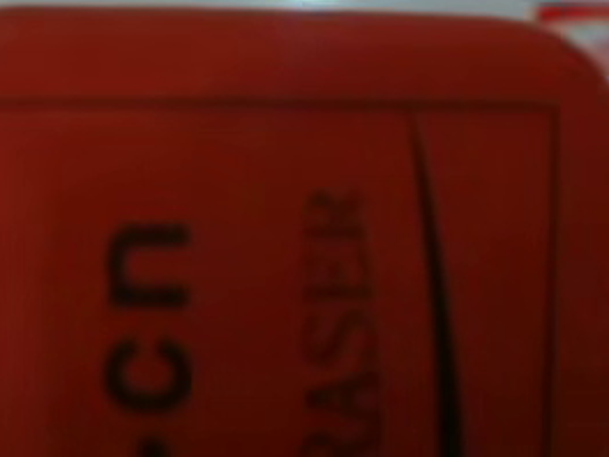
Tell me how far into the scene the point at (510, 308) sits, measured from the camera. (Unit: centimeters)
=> ~11.5 cm
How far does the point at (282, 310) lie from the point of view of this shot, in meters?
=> ~0.114 m
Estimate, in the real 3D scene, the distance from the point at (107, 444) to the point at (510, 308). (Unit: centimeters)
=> ~3.4 cm
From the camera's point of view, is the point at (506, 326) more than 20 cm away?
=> nope
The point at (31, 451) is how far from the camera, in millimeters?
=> ~113 mm
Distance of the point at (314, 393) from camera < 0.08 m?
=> nope
